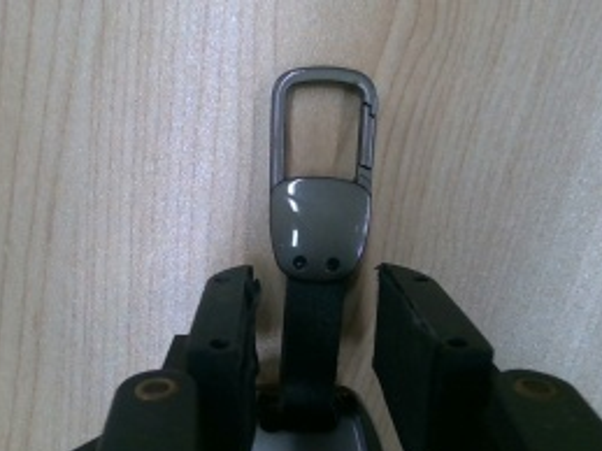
Could you tell me the width of the metal carabiner clip located at [321, 215]?
Answer:
2.1 cm
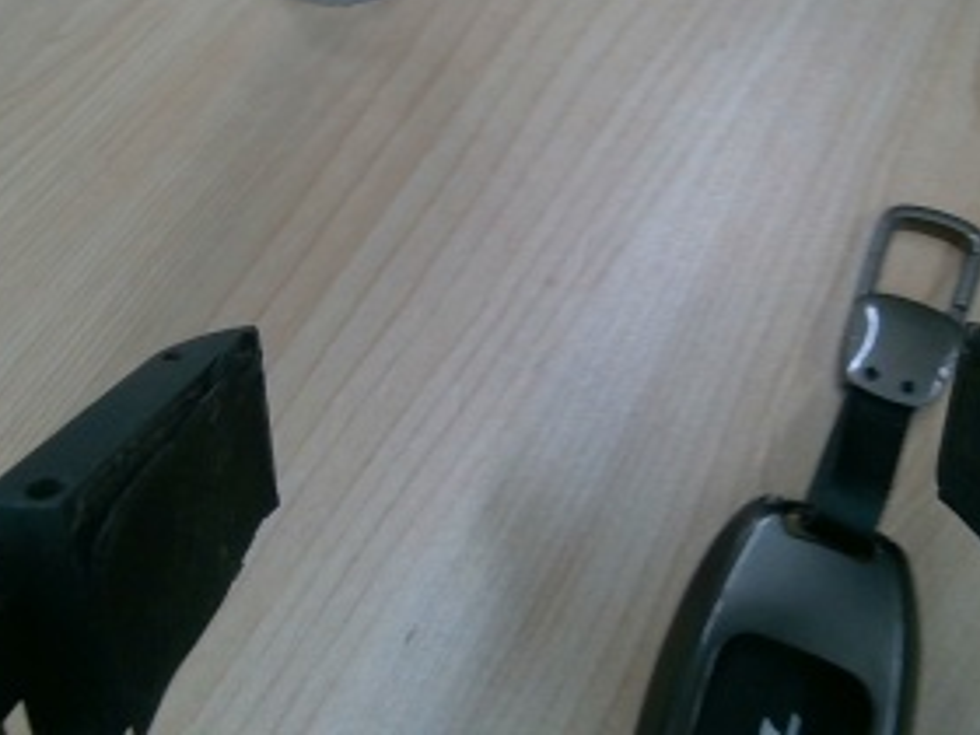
Could you tell me the width of the key clip located at [904, 337]?
Answer:
2.0 cm
